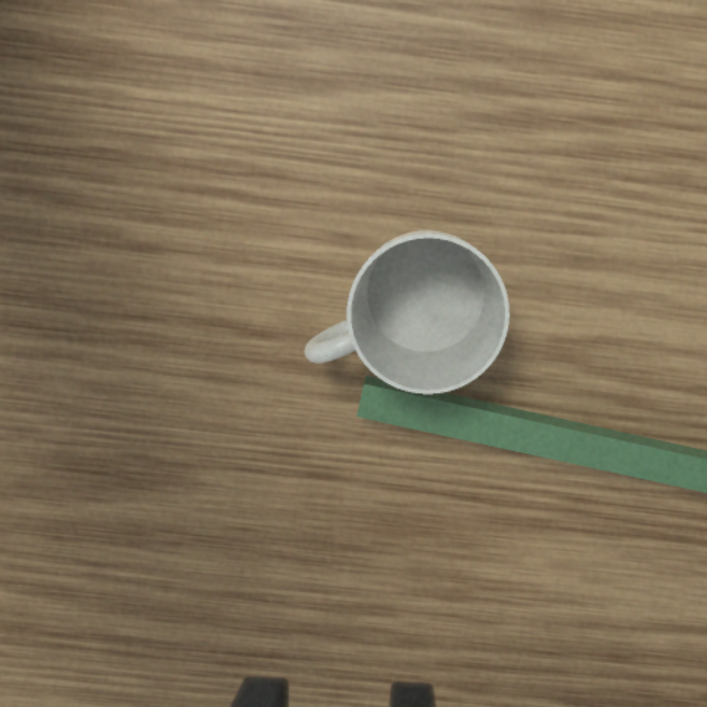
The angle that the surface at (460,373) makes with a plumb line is 2 deg.
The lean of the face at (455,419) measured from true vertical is 90 deg.
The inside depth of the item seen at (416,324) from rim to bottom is 6.5 centimetres.
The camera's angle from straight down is 14 deg.
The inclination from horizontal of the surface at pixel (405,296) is 0 deg.
